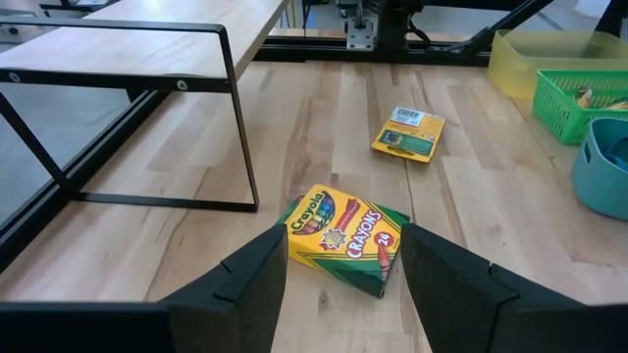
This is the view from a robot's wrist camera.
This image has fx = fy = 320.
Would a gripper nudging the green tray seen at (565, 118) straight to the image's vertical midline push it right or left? left
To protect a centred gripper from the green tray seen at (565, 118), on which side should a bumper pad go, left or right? right
